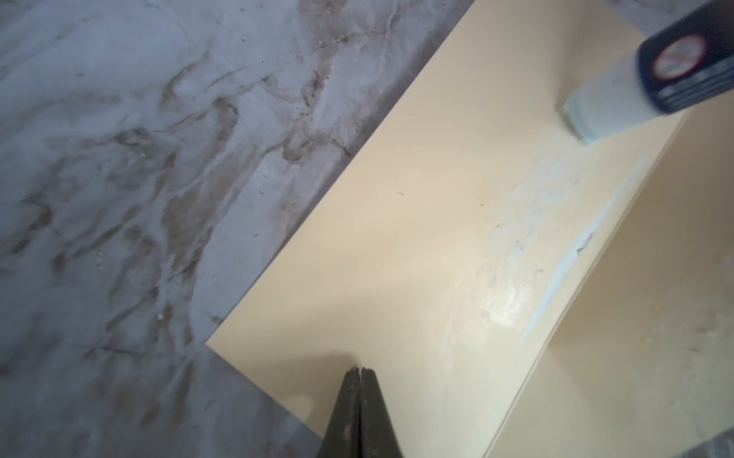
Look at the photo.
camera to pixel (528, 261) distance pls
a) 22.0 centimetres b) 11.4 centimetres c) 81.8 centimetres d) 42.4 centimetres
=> b)
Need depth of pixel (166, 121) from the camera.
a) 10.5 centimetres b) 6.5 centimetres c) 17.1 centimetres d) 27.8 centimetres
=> a)
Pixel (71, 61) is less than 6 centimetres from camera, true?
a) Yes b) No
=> b)
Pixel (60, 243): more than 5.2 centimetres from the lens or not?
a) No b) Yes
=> b)
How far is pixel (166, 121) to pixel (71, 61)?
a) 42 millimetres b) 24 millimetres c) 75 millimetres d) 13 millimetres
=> a)
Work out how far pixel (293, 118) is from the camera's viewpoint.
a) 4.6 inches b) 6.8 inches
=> a)
